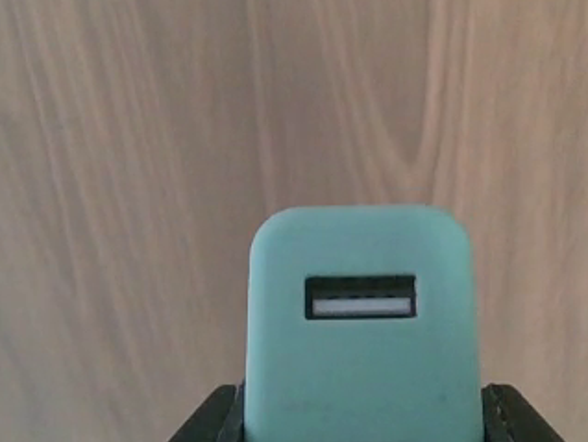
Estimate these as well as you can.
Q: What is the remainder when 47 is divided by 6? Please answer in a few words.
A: The remainder is 5
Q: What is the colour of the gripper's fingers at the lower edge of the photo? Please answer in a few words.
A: Black
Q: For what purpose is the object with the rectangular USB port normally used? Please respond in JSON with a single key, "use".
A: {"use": "charging or powering electronic devices"}
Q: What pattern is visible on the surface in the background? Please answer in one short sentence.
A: The surface displays a wood-grain pattern of streaks and curved lines.
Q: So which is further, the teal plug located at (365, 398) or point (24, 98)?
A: Point (24, 98)
